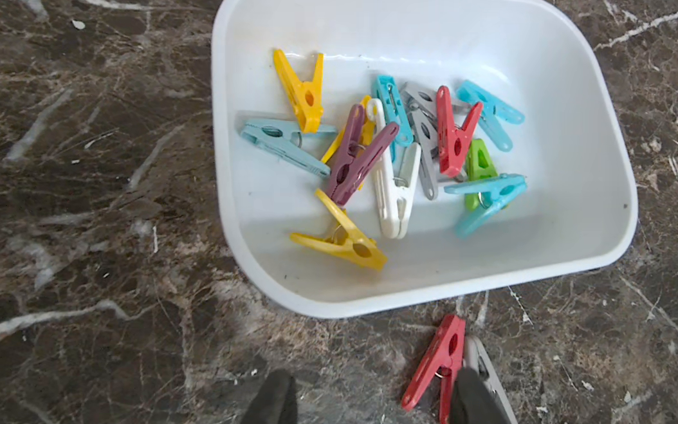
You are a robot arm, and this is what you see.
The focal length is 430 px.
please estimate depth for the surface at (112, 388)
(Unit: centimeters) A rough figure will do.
21 cm
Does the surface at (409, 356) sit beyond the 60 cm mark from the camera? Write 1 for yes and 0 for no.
0
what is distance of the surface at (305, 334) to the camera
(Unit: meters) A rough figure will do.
0.24 m
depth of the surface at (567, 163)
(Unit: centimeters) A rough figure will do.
29 cm
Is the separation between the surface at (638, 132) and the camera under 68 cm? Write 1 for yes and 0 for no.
1
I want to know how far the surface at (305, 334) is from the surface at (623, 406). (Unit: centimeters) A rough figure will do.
23 cm
